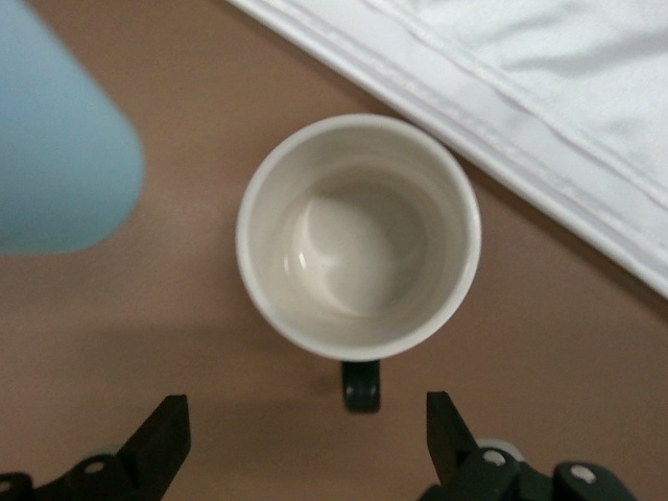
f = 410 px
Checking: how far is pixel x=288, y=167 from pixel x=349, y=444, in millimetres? 168 mm.
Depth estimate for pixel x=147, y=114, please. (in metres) 0.253 m.
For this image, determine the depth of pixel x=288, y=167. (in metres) 0.198 m.
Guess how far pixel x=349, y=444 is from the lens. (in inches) 9.6 in.
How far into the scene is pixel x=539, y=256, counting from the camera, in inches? 9.4 in.
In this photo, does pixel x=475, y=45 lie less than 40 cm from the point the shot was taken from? Yes.
